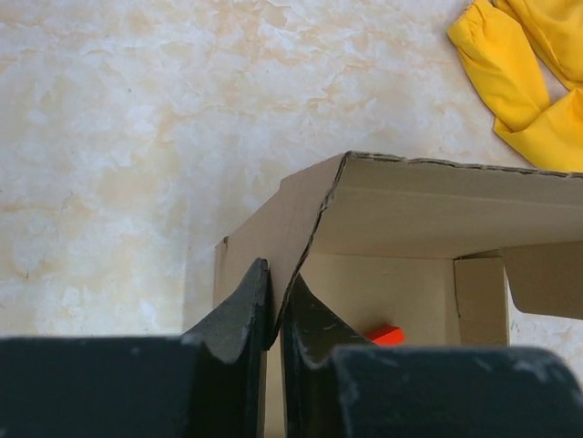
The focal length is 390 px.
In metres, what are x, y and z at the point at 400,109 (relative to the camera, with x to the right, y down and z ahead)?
(0.119, -0.119, 0.436)

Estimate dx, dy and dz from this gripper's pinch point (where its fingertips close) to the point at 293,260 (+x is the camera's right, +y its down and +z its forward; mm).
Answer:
(7, -8, -38)

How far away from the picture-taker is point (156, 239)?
0.352m

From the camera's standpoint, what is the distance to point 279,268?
0.394 ft

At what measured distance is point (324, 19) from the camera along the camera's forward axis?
1.407 feet

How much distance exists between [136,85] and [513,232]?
0.337 metres

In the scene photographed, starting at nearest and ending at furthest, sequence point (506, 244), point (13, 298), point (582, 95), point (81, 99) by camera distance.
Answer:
point (506, 244), point (13, 298), point (81, 99), point (582, 95)

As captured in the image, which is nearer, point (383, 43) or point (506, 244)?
point (506, 244)

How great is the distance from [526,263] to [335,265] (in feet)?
0.520

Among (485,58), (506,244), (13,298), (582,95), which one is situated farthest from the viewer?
(582,95)

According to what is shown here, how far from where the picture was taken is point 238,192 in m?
0.378

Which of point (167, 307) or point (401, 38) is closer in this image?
point (167, 307)

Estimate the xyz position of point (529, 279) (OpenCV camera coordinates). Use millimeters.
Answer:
(178, 45, 300)

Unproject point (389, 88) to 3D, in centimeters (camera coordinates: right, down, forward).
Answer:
(10.7, -14.2, 43.6)

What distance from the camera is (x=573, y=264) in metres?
0.265

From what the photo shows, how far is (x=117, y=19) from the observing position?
1.222 feet

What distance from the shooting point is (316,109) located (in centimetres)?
41.1

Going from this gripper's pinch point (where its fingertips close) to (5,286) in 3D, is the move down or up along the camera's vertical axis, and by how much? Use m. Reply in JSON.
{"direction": "down", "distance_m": 0.038}

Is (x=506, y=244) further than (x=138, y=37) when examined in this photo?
No

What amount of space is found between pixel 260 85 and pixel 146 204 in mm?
166

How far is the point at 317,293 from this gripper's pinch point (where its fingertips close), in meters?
0.240

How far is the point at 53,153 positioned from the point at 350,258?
291mm

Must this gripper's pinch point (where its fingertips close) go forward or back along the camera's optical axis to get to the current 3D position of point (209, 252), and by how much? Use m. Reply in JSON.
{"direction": "forward", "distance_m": 0.214}

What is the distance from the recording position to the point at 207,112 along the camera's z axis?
0.381m

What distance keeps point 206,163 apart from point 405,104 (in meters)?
0.229

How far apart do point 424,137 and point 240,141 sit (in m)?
0.203

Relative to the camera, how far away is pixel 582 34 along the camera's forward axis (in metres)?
0.445
